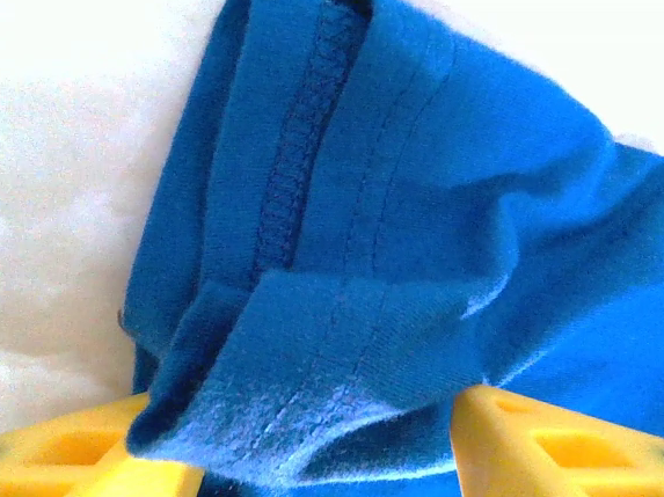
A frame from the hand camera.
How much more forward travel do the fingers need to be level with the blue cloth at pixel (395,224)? Approximately 1.1 cm.
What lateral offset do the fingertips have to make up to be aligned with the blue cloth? Probably 1.3 cm right.
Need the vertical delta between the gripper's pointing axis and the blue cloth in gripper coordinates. Nudge it 3.6 cm up.
